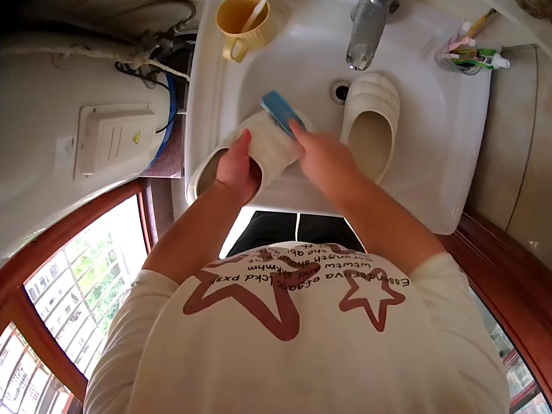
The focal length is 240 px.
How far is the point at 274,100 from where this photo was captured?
16.55 inches

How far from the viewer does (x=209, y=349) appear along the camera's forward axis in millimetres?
169

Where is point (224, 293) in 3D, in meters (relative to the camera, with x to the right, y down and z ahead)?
(-0.053, 0.084, 0.222)

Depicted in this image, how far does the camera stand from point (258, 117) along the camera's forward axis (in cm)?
43.2

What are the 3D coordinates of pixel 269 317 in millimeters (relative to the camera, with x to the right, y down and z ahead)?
(-8, 102, 207)

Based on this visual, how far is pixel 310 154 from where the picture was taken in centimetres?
37.9

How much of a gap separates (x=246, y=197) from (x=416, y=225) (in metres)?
0.283

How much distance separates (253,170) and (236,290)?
242 millimetres

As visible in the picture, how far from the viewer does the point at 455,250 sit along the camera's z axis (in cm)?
51.5

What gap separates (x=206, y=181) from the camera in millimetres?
423

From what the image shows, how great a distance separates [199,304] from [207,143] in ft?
1.078

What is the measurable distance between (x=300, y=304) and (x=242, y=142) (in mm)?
281

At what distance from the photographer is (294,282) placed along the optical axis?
0.258 meters

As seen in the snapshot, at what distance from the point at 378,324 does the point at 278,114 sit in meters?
0.374

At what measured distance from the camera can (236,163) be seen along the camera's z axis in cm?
39.5

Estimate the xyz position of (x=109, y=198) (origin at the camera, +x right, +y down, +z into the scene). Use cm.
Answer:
(-80.8, -5.8, 95.1)

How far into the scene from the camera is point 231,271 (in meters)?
0.256

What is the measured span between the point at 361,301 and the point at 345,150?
242 millimetres
